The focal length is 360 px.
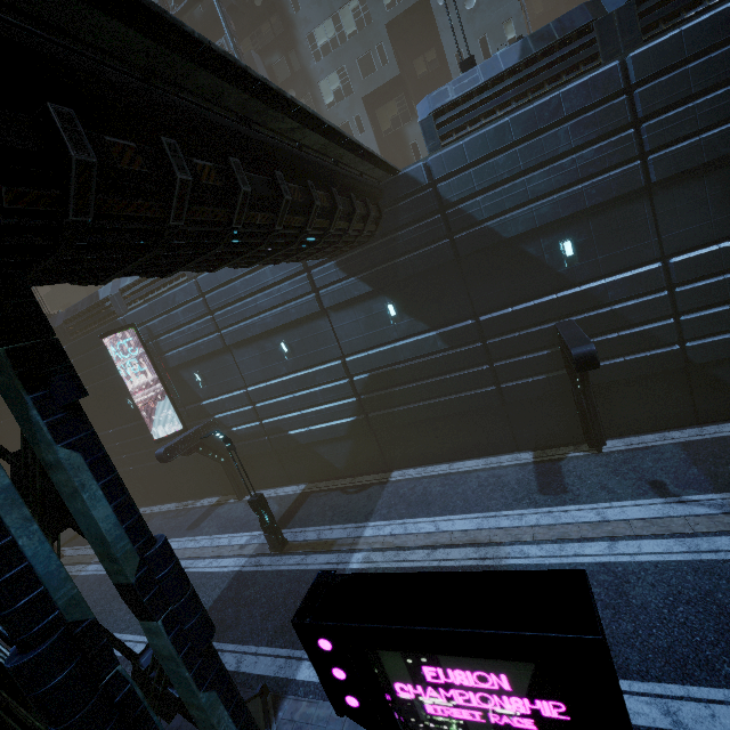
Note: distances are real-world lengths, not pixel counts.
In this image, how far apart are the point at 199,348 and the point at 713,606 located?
2053 cm

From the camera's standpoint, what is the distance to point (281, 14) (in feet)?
84.9

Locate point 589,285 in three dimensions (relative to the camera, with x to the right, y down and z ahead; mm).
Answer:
(7628, -2698, 12422)

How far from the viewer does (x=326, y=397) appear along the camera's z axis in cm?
1741

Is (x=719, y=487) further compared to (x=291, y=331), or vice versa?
(x=291, y=331)

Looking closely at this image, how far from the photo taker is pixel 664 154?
10727 millimetres

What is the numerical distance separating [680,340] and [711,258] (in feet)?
8.94

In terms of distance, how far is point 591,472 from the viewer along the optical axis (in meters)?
12.5

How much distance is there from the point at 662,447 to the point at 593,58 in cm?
1257

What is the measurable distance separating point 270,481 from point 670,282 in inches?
786

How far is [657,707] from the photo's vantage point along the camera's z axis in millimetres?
6316

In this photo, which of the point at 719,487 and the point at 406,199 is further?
the point at 406,199

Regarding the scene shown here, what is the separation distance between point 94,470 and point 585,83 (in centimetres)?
1501

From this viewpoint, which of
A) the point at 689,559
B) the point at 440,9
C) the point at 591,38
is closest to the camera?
the point at 689,559

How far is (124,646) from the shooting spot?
4887 mm

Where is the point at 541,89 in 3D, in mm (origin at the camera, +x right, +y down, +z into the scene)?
(5601, -8756, 11602)

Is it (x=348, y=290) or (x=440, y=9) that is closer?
(x=348, y=290)

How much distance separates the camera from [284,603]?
39.0 ft

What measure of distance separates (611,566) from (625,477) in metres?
3.73

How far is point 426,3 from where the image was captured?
23.6m

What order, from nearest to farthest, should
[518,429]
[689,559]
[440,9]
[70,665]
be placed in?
[70,665] → [689,559] → [518,429] → [440,9]

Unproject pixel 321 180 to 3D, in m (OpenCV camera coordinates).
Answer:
(-1.11, -4.66, 9.24)

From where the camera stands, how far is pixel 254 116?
268 inches
